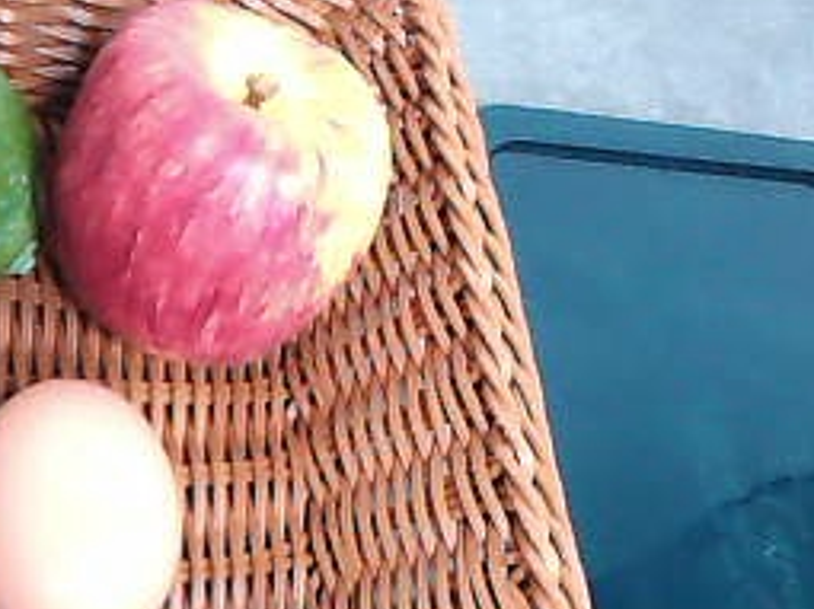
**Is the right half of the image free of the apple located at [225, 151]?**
Yes

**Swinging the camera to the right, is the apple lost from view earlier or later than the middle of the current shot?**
Earlier

